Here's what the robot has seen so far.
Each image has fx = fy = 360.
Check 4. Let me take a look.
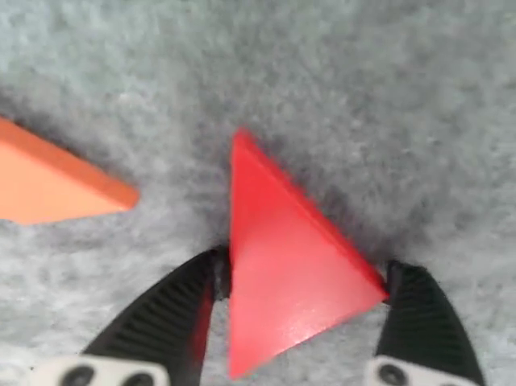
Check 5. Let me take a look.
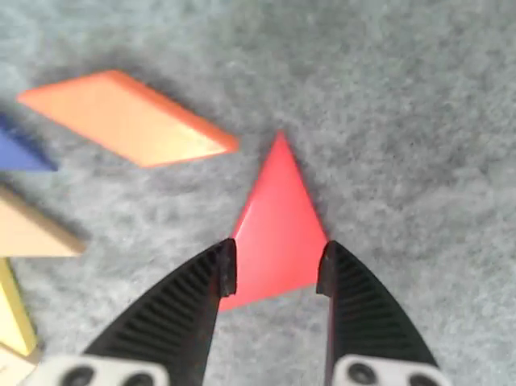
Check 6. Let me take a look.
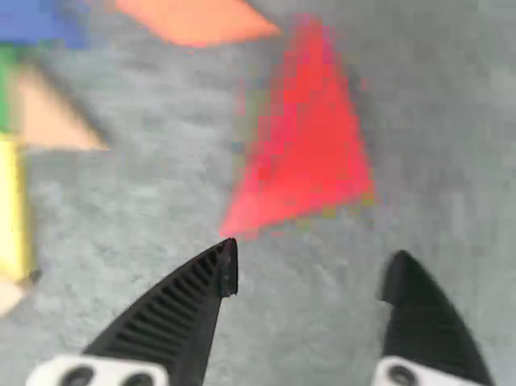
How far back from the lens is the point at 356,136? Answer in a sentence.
I'd estimate 15.0 centimeters.

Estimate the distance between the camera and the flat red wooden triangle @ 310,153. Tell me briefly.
Estimated at 15.3 centimeters.

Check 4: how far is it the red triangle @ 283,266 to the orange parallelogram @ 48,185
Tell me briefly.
Looks like 6.8 centimeters.

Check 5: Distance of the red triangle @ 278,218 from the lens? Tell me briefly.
Roughly 14.8 centimeters from the viewpoint.

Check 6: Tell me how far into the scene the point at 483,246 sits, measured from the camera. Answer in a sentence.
It's about 16.2 centimeters away.

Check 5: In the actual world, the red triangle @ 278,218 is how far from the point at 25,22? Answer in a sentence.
The distance is about 11.2 centimeters.

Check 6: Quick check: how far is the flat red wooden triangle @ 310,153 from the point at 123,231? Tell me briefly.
Around 9.1 centimeters.

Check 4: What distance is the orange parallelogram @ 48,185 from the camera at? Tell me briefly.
Around 9.6 centimeters.

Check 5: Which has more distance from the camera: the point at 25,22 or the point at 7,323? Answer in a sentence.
The point at 7,323 is deeper.

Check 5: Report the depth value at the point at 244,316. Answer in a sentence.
It's about 18.1 centimeters away.

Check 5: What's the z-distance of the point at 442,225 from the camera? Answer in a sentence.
The depth is 15.3 centimeters.

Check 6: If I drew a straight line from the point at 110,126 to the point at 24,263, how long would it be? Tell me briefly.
Approximately 7.8 centimeters.

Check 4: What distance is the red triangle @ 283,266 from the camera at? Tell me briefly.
Estimated at 10.9 centimeters.

